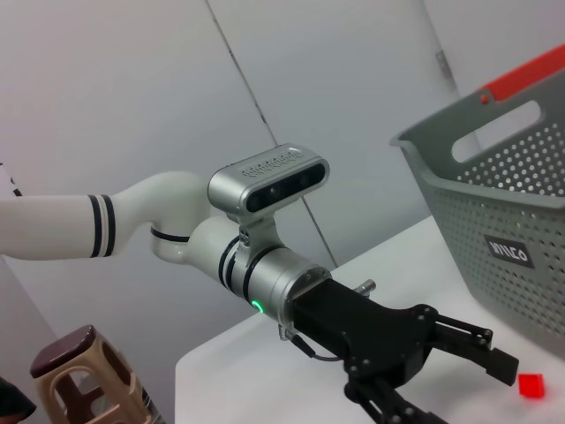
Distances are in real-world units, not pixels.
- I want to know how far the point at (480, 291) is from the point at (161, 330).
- 22.2 in
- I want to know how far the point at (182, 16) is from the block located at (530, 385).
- 25.6 in
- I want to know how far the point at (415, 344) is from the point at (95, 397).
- 86.4 in
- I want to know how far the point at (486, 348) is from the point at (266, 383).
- 11.6 in
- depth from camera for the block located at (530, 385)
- 16.2 in
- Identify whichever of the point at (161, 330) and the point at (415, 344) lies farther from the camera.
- the point at (161, 330)
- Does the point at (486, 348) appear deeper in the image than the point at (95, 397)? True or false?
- false
